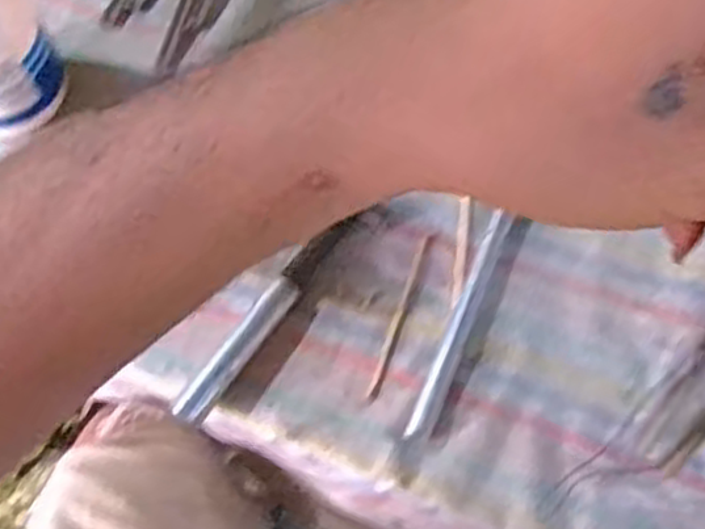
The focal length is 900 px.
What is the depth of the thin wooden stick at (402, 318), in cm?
50.4
